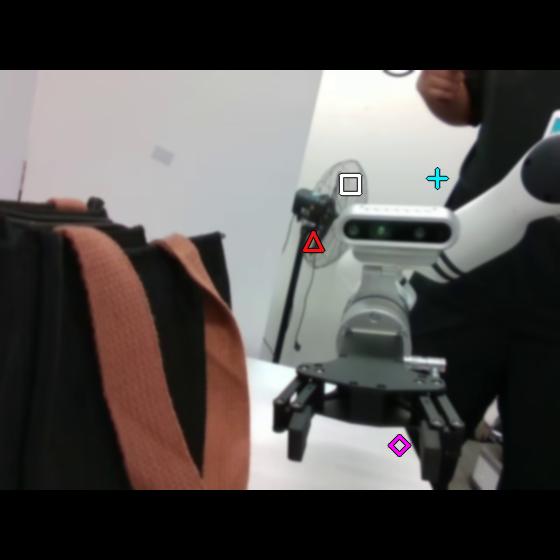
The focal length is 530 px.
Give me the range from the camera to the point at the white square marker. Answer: 2.41 metres
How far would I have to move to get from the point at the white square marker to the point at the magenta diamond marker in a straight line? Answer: 1.92 metres
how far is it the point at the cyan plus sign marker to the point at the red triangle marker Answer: 0.63 metres
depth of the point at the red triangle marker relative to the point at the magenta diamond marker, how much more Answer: 1.98 metres
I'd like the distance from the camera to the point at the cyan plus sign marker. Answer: 2.40 metres
